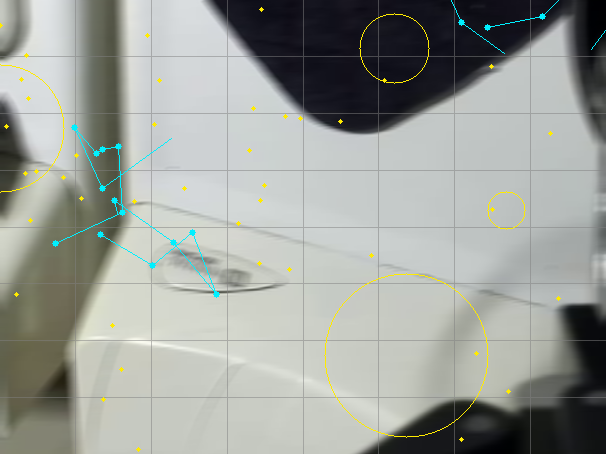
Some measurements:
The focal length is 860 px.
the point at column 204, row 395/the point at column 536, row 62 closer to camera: The point at column 536, row 62
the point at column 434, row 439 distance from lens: 11 cm
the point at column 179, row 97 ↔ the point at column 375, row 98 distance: 10 cm
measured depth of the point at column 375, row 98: 40 cm
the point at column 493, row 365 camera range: 43 cm
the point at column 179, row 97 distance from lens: 44 cm
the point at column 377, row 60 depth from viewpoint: 38 cm
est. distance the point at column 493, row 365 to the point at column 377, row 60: 17 cm
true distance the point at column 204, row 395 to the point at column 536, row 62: 23 cm
